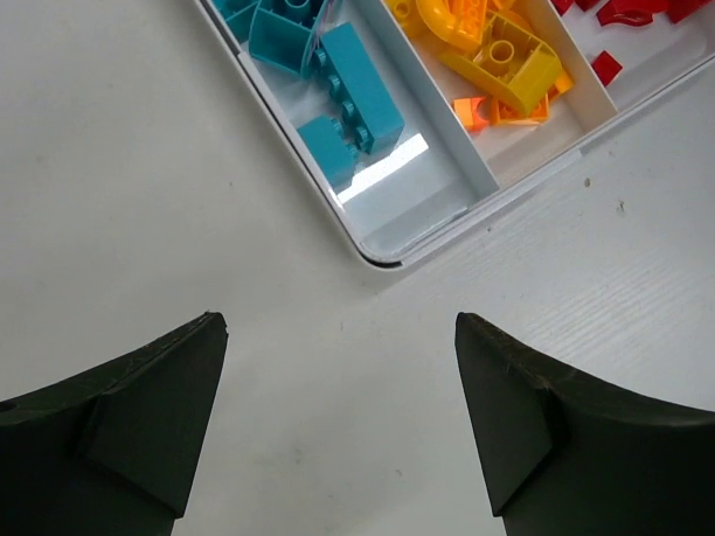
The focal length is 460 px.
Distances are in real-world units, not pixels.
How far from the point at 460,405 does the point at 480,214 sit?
12.3cm

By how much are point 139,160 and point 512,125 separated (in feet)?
0.75

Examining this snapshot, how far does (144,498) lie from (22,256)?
24.4 centimetres

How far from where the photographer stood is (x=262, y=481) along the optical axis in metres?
0.28

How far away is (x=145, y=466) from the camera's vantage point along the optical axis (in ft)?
0.31

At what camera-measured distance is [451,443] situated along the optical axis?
28.6cm

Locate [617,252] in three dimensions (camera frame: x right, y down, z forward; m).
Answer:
(0.166, -0.010, 0.292)

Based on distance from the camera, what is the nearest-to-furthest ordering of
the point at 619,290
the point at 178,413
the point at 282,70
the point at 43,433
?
the point at 43,433 < the point at 178,413 < the point at 282,70 < the point at 619,290

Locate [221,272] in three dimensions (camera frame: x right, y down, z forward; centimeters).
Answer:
(-8.3, 0.3, 27.8)

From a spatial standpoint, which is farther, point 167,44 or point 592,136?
point 167,44

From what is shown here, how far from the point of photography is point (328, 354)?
0.924 ft

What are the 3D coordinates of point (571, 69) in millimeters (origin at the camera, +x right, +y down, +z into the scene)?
(122, -113, 260)

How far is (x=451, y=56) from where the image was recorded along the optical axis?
256mm

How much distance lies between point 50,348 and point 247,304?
0.398ft

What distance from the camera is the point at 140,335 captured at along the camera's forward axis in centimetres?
27.5

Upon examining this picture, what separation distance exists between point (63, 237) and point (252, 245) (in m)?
0.11

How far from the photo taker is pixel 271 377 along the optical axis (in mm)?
280

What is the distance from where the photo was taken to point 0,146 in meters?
0.27

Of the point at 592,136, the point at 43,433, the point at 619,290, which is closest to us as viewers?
the point at 43,433

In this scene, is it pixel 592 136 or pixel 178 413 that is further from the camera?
pixel 592 136

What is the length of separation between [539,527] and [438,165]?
22.2 centimetres

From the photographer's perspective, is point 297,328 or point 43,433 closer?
point 43,433

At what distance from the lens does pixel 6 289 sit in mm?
271
